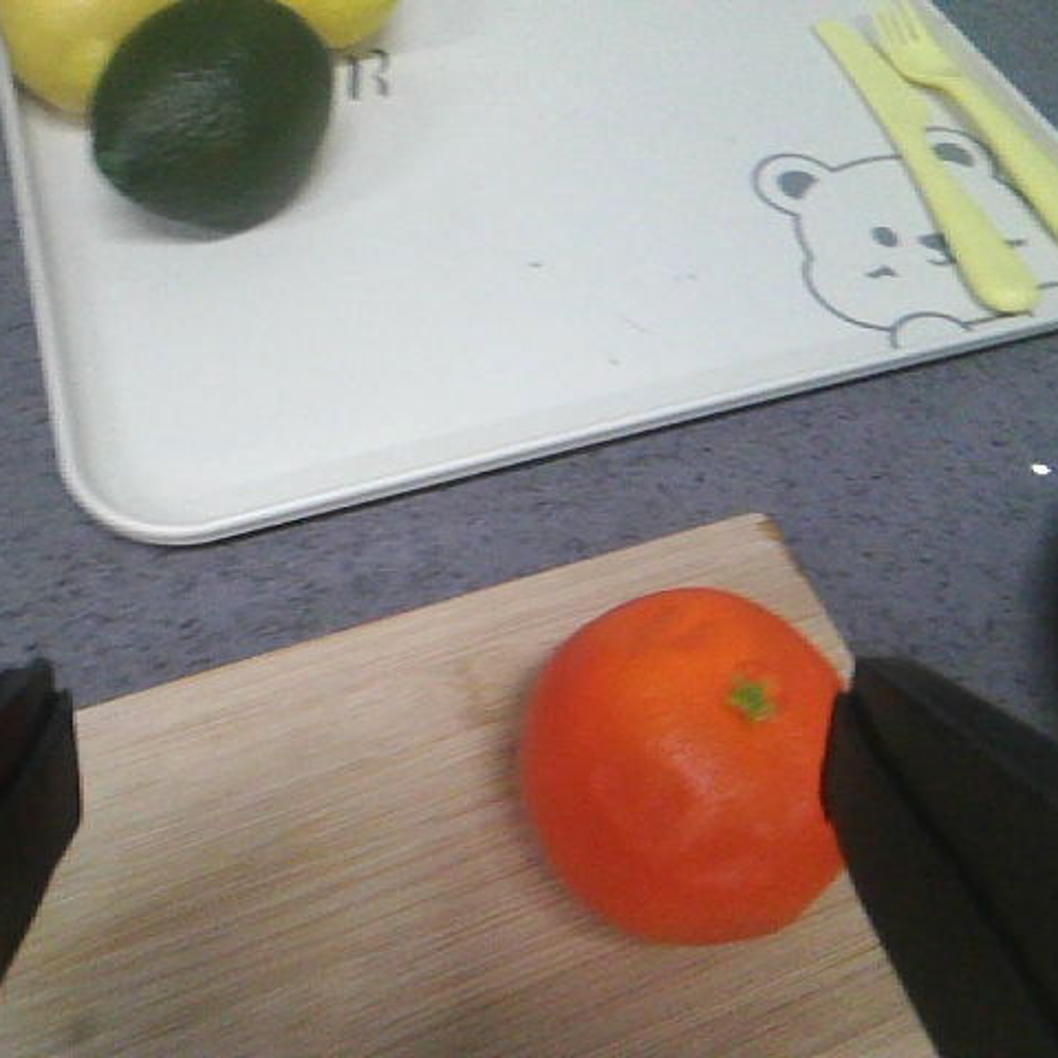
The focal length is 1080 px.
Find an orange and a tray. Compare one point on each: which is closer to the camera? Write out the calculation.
Orange: at (677, 721), depth ≈ 21.2 cm
Tray: at (549, 243), depth ≈ 37.7 cm
Comparison: 21.2 < 37.7
Closer to the camera: orange
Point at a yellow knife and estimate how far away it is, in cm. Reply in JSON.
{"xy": [995, 274], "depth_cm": 37.6}
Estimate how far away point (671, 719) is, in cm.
21.2
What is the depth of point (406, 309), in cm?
35.4
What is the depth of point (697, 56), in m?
0.45
